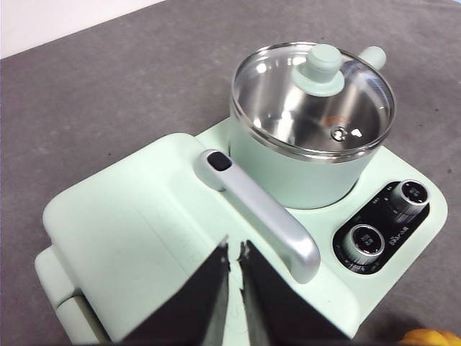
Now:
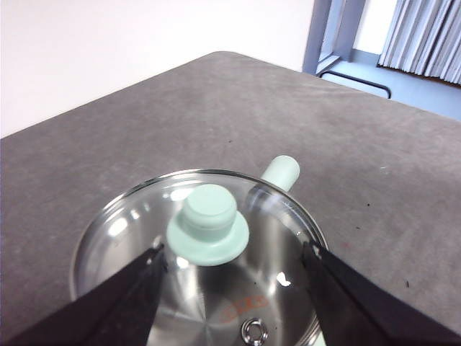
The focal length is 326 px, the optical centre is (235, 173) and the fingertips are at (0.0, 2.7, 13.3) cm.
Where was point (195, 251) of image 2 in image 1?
[308, 86]
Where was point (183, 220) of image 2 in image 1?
[303, 68]
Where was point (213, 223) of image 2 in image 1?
[326, 67]
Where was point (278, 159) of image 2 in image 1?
[371, 48]
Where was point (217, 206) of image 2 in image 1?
[330, 57]
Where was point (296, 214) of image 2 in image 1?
[379, 87]
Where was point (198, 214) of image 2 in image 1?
[318, 59]
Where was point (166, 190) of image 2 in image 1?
[290, 55]
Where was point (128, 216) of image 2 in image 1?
[267, 64]
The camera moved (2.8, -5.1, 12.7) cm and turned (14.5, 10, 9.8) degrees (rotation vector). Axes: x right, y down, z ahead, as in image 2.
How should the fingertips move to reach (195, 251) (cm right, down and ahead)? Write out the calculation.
In image 1: (308, 86)
Lens distortion: small
With the camera's turn undone = (308, 86) rotated by (-14.5, -10, -9.8) degrees = (240, 165)
Disparity in y = 165 - 251 = -86 px
Pixels from centre = 165 - 173 = -8 px
Depth = (focal length · move down - pixels from centre · move ahead) / disparity = (326 · (-5.1) - (-8) · 12.7) / (-86) = (-1662.6 - (-101.6)) / (-86) = -1561 / (-86) = 18.2 cm
Right of the camera = (x - centre x) · depth / focal length = (195 - 235) · 18.2 / 326 = -2.2 cm
Down from the camera = (y - centre y) · depth / focal length = (251 - 173) · 18.2 / 326 = 4.4 cm
From the fingertips = (right, down, depth) - fingertips = (-2.2, 4.4, 18.2) - (0.0, 2.7, 13.3) = (-2.2, 1.7, 4.9) cm
Between the fingers? no
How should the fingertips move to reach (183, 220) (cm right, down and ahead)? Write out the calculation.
In image 1: (303, 68)
Lens distortion: small
With the camera's turn undone = (303, 68) rotated by (-14.5, -10, -9.8) degrees = (233, 150)
Disparity in y = 150 - 220 = -70 px
Pixels from centre = 150 - 173 = -23 px
Depth = (focal length · move down - pixels from centre · move ahead) / disparity = (326 · (-5.1) - (-23) · 12.7) / (-70) = (-1662.6 - (-292.1)) / (-70) = -1370.5 / (-70) = 19.6 cm
Right of the camera = (x - centre x) · depth / focal length = (183 - 235) · 19.6 / 326 = -3.1 cm
Down from the camera = (y - centre y) · depth / focal length = (220 - 173) · 19.6 / 326 = 2.8 cm
From the fingertips = (right, down, depth) - fingertips = (-3.1, 2.8, 19.6) - (0.0, 2.7, 13.3) = (-3.1, 0.1, 6.3) cm
Between the fingers? no
